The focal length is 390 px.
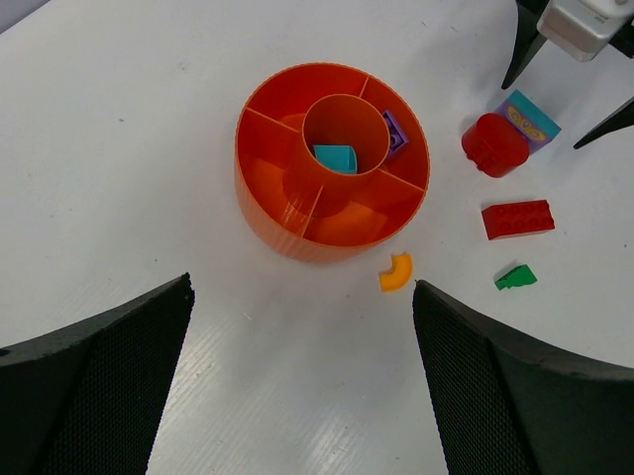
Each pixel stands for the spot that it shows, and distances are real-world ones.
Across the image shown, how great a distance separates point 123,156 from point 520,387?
1.215 ft

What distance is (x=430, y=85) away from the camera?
1.397 ft

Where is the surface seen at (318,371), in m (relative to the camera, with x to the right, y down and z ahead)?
(0.003, 0.114, 0.334)

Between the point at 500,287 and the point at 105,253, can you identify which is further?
the point at 500,287

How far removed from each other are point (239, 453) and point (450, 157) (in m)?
0.343

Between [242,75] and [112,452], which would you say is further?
[242,75]

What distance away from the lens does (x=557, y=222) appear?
0.407m

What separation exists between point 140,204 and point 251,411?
204 mm

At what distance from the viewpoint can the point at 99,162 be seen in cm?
34.9

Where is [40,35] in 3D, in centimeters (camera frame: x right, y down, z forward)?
(-26.7, -19.8, 37.1)

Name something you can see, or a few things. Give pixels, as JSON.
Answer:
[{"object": "orange bowl", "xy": [260, 114]}]

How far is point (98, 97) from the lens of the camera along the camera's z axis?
14.36 inches

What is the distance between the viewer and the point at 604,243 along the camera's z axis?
1.341ft

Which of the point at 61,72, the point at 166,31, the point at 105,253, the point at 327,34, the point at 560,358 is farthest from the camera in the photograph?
the point at 327,34

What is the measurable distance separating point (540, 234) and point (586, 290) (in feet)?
0.240

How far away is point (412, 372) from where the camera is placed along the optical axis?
13.60 inches

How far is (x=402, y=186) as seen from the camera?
29.5 cm

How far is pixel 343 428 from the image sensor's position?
32.5 centimetres
